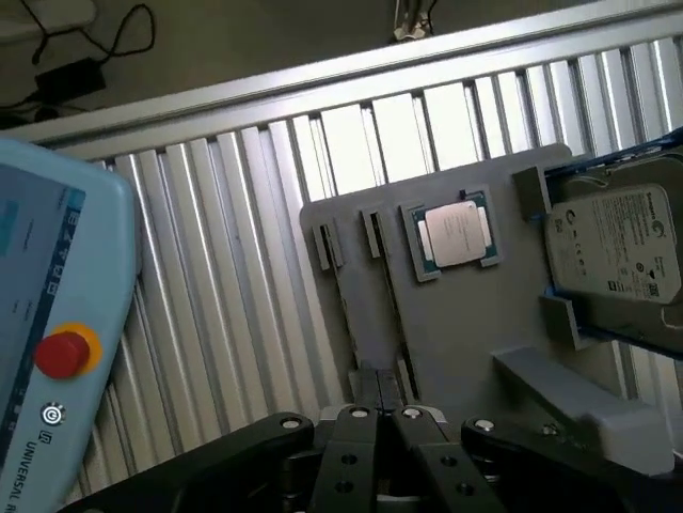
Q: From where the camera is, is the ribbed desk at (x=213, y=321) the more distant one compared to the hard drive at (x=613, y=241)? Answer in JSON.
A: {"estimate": true}
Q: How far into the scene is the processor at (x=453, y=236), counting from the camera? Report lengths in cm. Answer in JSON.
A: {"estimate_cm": 30.0}
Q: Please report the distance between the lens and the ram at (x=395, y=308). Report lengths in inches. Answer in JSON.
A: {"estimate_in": 12.2}
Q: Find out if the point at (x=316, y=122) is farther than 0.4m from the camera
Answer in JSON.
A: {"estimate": false}
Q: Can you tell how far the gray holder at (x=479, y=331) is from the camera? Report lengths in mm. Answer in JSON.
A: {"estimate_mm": 317}
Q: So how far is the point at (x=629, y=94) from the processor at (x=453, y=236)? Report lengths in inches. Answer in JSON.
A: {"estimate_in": 7.3}
